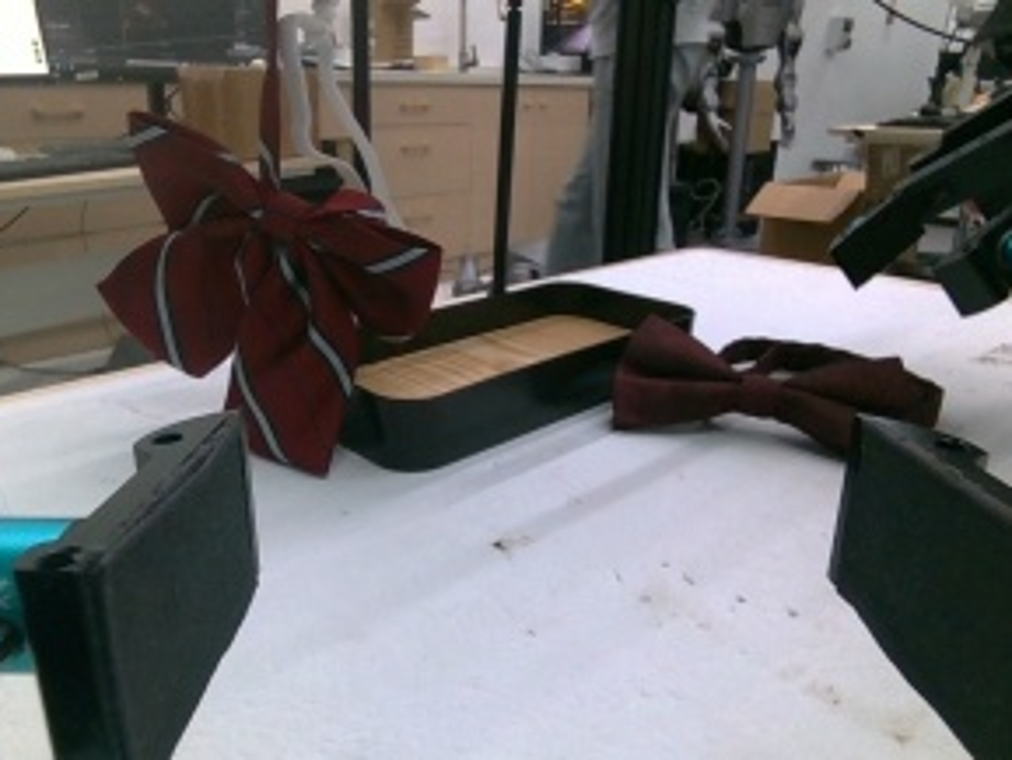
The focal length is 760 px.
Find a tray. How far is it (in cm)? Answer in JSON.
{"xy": [488, 341], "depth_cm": 41.5}
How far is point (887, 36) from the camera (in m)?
3.997
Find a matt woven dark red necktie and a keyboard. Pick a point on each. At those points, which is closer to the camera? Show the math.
Matt woven dark red necktie: pixel (800, 383), depth ≈ 31.3 cm
Keyboard: pixel (85, 159), depth ≈ 143.0 cm
Compare the depths: 31.3 < 143.0
Answer: matt woven dark red necktie
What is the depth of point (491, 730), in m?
0.176
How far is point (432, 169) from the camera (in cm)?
301.6
